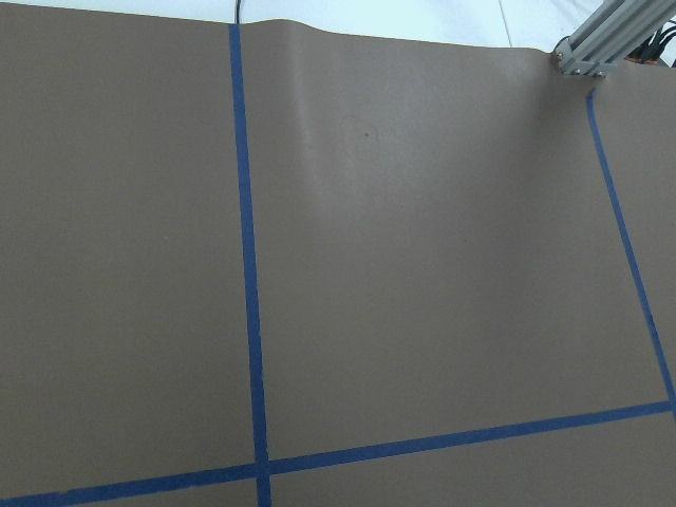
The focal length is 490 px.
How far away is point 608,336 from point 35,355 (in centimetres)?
49.6

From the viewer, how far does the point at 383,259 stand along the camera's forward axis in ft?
1.442

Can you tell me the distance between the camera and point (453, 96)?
1.686ft

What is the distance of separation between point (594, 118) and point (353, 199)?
316 millimetres

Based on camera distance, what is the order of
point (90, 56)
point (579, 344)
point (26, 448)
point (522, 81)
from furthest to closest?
1. point (522, 81)
2. point (579, 344)
3. point (90, 56)
4. point (26, 448)

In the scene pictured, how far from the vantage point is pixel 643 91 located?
1.950 ft

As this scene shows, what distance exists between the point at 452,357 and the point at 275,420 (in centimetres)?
16.2

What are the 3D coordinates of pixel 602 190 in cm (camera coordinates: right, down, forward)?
(28.6, -7.1, 53.1)

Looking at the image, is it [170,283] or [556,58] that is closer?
[170,283]

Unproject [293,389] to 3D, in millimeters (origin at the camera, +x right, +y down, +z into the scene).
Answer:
(-36, 104, 386)

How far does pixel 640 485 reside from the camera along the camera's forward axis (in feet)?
1.441

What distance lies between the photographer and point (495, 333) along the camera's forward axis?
447 millimetres

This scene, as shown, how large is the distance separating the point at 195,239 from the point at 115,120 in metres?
0.123

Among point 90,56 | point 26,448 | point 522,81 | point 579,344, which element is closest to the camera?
point 26,448

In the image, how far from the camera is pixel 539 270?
479 millimetres

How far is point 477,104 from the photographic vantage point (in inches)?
20.46

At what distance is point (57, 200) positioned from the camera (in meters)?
0.381

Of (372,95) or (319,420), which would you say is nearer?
(319,420)

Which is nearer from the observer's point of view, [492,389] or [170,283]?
[170,283]

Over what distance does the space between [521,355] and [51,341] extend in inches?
15.17

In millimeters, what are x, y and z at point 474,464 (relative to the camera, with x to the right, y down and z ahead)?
(113, 172, 406)

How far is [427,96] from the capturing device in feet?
1.657

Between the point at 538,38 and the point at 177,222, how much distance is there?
1.989 feet
